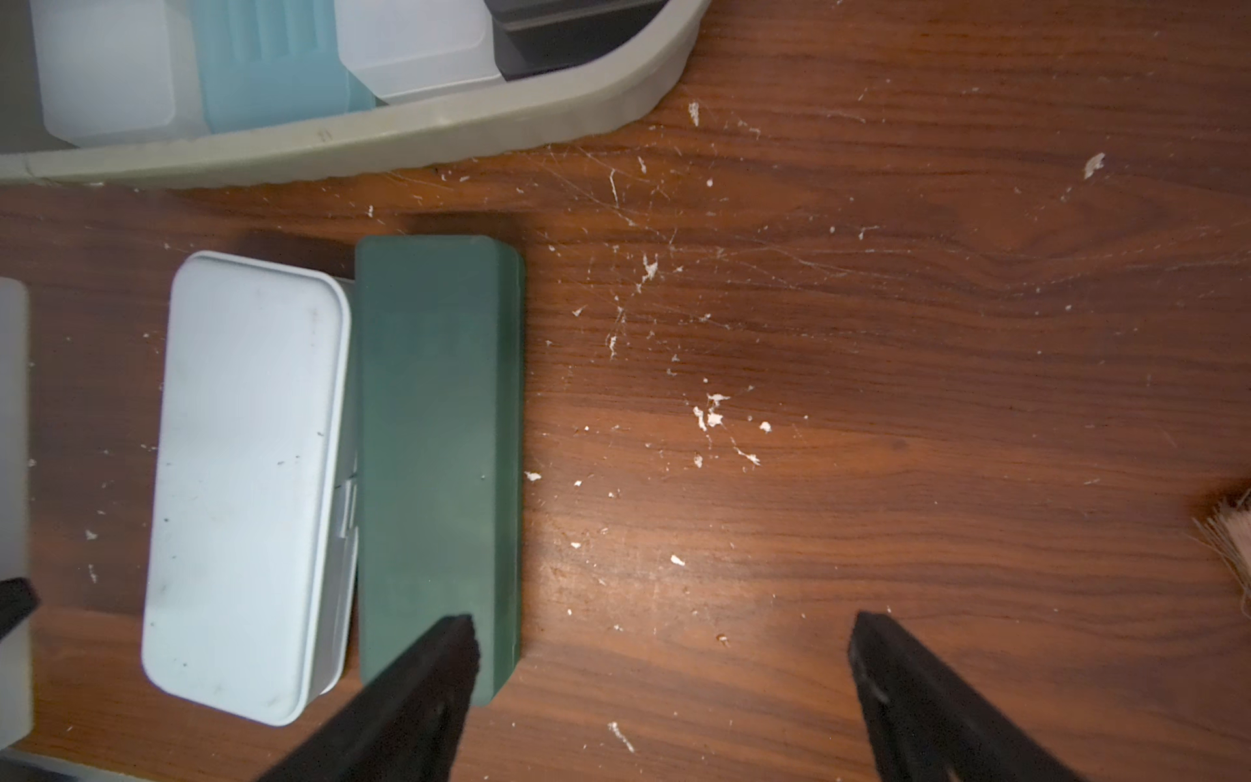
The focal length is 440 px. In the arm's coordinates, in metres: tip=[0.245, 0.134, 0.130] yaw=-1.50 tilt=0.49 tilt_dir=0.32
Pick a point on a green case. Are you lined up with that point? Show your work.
Green case: pixel (440, 289)
Where the gripper would land: (675, 509)
Error right in the image ≈ -0.102 m
Error up in the image ≈ 0.093 m
Image right, in the arm's axes = (cos(yaw), sin(yaw)) = (cos(-1.50), sin(-1.50)) = (0.071, -0.997)
Image up, in the arm's axes = (-sin(yaw), cos(yaw)) = (0.997, 0.071)
Move = error right · image right + error up · image up = -0.102 · (0.071, -0.997) + 0.093 · (0.997, 0.071) = (0.085, 0.108) m
Target = tip + move = (0.245, 0.134) + (0.085, 0.108) = (0.330, 0.242) m
Length of the move = √(0.085² + 0.108²) = 0.137 m
Lined up (within 0.02 m)? 0.137 ≥ 0.02, so no
